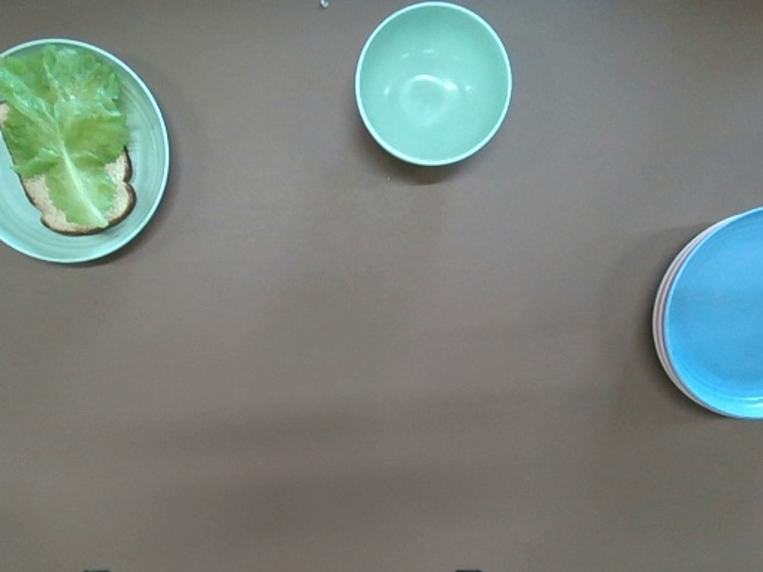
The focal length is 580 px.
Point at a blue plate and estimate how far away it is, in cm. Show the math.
Pixel: (729, 309)
Opposite edges: (727, 220), (727, 414)
Size in the image = 414 - 220 = 194 px
Physical size ~ 18.3 cm
Depth = focal length * physical size / size in the image = 580 * 18.3 / 194 = 54.7 cm
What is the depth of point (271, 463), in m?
0.588
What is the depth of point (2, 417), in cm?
58.6
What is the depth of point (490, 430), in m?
0.583
